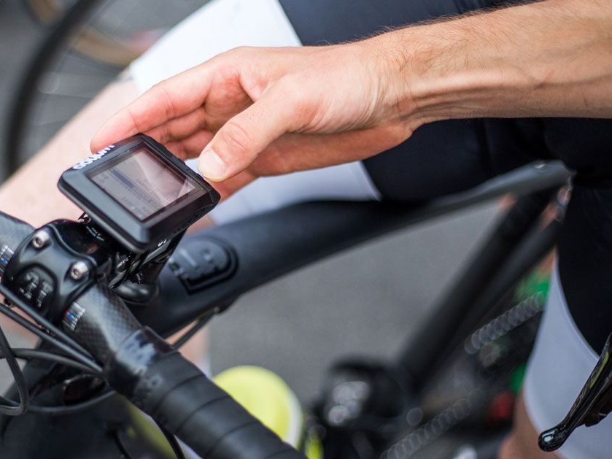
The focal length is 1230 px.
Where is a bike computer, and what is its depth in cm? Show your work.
Pixel: (138, 192)
Opposite edges: (61, 176), (211, 207)
Size in the image = √((211 - 61)² + (207 - 176)²) = 153 px
True size ≈ 7.8 cm
Distance = focal length · true size / size in the image = 1230 · 7.8 / 153 = 62.7 cm
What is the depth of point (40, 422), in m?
0.697
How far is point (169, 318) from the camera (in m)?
0.727
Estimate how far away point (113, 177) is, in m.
0.628
